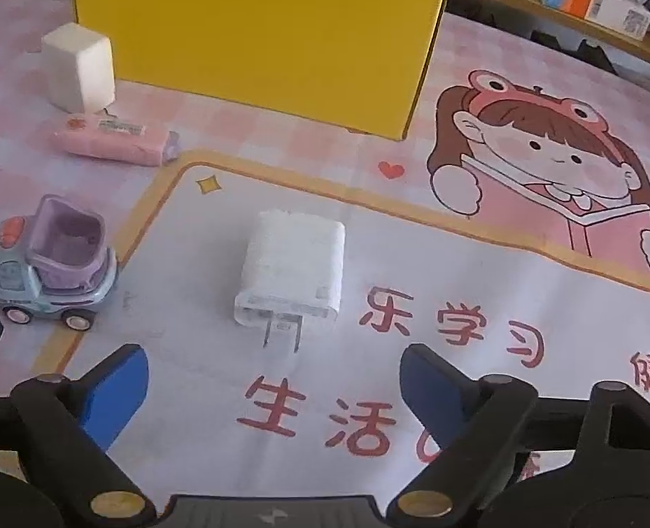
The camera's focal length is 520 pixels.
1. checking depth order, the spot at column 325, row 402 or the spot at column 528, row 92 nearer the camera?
the spot at column 325, row 402
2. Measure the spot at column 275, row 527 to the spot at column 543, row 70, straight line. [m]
around 0.521 meters
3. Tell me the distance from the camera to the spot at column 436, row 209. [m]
around 0.301 meters
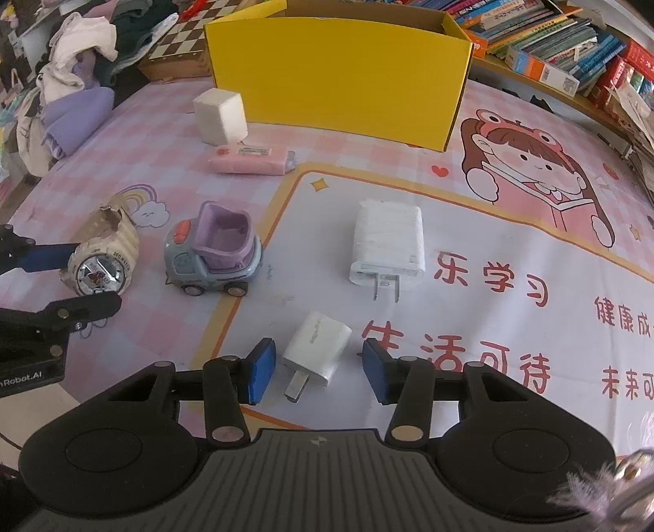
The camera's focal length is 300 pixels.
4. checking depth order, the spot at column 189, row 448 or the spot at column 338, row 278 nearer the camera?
the spot at column 189, row 448
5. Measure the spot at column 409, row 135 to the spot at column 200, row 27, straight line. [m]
around 0.407 meters
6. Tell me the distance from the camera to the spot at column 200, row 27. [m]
around 0.358 meters
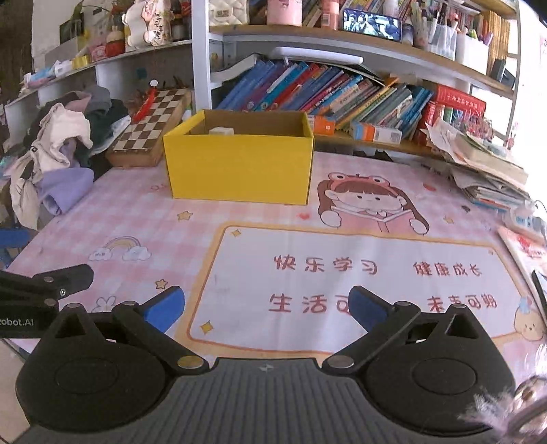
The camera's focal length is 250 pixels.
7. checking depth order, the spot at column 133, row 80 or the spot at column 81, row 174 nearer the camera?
the spot at column 81, row 174
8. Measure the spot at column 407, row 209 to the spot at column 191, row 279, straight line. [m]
around 0.393 meters
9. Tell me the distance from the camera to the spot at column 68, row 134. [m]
around 0.420 meters
